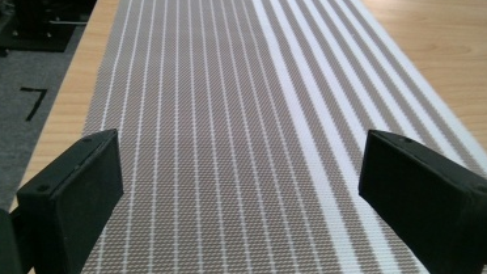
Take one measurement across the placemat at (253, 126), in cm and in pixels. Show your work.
Actual size ≈ 29.8 cm
Edges: (87, 126), (462, 126)
Size in pixels = 462 − 87 = 375 px
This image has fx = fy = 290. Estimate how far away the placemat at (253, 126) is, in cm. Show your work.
Depth = focal length × actual size / size in pixels = 290 × 29.8 / 375 = 23.0 cm
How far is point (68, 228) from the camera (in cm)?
6.5
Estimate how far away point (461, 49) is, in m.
0.321
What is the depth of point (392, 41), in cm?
31.5
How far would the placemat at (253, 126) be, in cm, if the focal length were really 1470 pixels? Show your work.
Depth = focal length × actual size / size in pixels = 1470 × 29.8 / 375 = 116.8 cm
